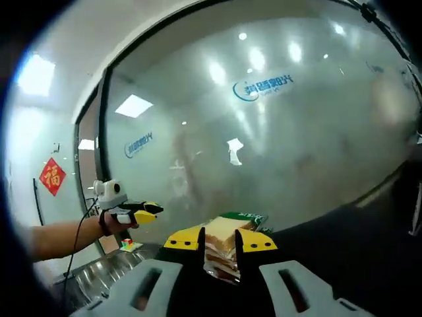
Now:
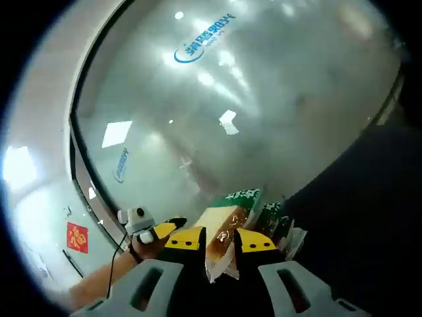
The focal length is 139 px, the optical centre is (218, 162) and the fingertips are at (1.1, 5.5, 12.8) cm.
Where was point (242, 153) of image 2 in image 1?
[236, 180]
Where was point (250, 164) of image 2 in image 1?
[238, 193]
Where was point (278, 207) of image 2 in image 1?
[269, 231]
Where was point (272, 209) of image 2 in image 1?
[266, 231]
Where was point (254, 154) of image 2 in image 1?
[245, 186]
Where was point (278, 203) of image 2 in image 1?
[270, 229]
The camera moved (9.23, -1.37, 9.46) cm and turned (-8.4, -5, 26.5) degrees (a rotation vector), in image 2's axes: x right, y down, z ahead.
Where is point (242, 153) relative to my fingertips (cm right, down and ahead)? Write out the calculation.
In image 1: (236, 180)
Lens distortion: small
Corrected for the turn = (236, 180) rotated by (8.4, 5, -26.5) degrees = (250, 148)
Parallax in x = 250 - 242 = 8 px, too small to triangulate
Depth ~ 37.9 cm
Right of the camera ~ 6.6 cm
Down from the camera ~ -2.3 cm
From the fingertips = (right, down, depth) - fingertips = (6.6, -2.3, 37.9) - (1.1, 5.5, 12.8) = (5.5, -7.8, 25.1) cm
Would the fingertips close on that exact spot? no
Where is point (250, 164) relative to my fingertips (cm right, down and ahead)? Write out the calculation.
In image 1: (238, 193)
Lens distortion: too large to triangulate
Depth ~ 38.2 cm
Right of the camera ~ 8.8 cm
Down from the camera ~ 0.8 cm
From the fingertips = (right, down, depth) - fingertips = (8.8, 0.8, 38.2) - (1.1, 5.5, 12.8) = (7.7, -4.7, 25.4) cm
Would the fingertips close on that exact spot? no
